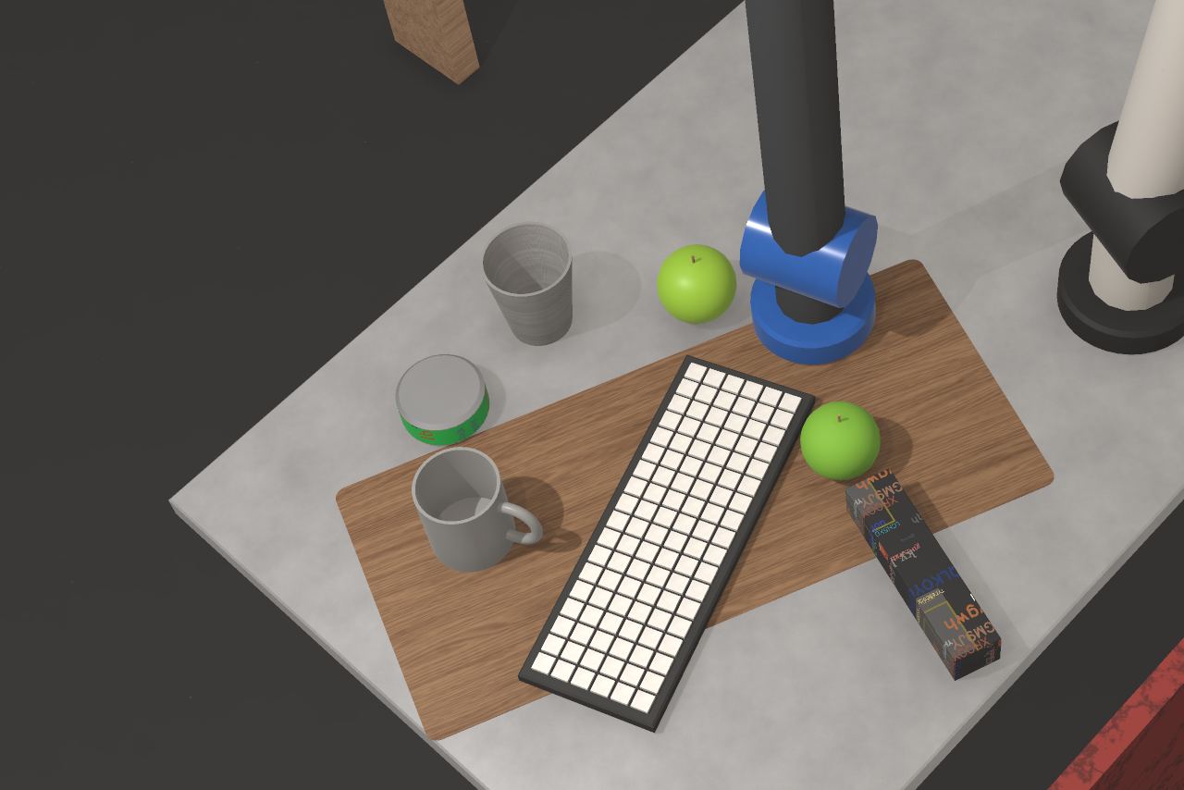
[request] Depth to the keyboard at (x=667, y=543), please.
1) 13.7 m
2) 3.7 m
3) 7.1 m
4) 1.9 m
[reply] 4
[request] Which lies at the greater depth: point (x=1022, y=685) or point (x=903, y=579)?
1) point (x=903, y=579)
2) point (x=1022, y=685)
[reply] 2
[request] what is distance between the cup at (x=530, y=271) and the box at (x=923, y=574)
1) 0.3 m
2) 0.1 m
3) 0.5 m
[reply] 3
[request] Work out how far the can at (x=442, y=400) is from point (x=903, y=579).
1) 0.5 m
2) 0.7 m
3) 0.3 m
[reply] 1
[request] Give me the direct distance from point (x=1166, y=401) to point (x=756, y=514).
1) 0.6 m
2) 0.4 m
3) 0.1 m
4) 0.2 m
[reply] 2
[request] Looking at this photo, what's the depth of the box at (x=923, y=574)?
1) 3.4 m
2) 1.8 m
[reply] 2
